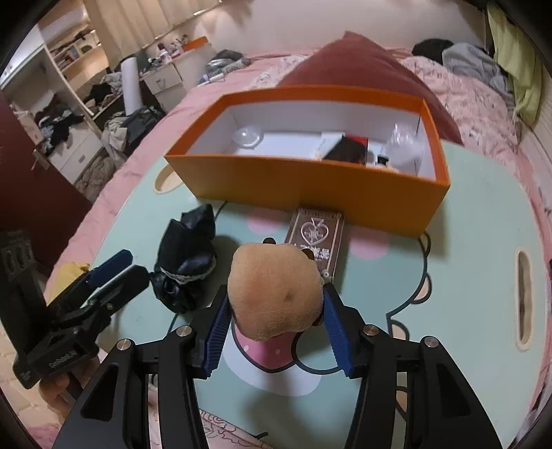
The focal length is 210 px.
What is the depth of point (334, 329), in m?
0.09
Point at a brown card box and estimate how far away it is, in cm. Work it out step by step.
Position in the image: (315, 229)
Edges: (286, 235), (339, 245)
Apparent size = √((339 − 286)² + (245 − 235)²) = 54 px
Actual size ≈ 4.0 cm
Distance from the camera = focal length × actual size / apparent size = 210 × 4.0 / 54 = 15.6 cm
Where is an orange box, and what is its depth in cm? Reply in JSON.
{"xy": [275, 175], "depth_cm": 14.8}
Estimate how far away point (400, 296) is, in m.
0.13
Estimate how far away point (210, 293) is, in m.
0.17
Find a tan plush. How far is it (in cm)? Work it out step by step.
Position in the image: (275, 284)
Edges: (227, 291), (322, 291)
Apparent size = 322 − 227 = 95 px
Actual size ≈ 4.9 cm
Distance from the camera = focal length × actual size / apparent size = 210 × 4.9 / 95 = 10.8 cm
